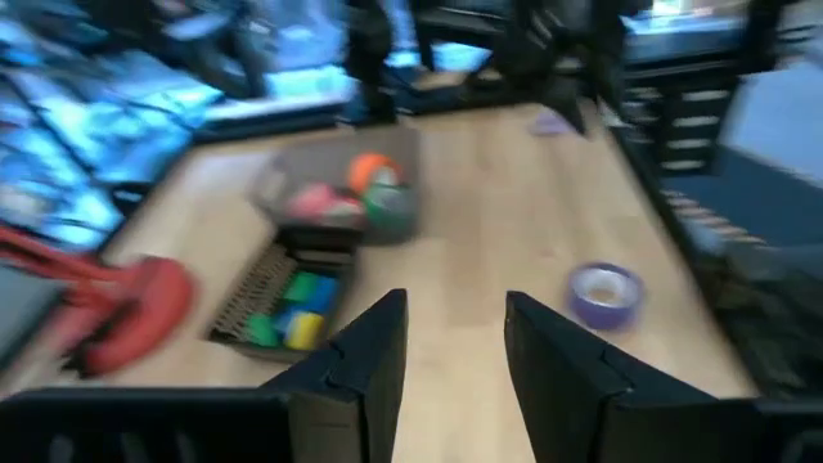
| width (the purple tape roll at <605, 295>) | 6.3 cm |
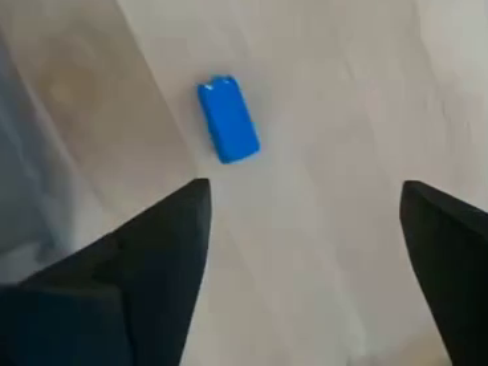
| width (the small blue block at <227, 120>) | 2.1 cm |
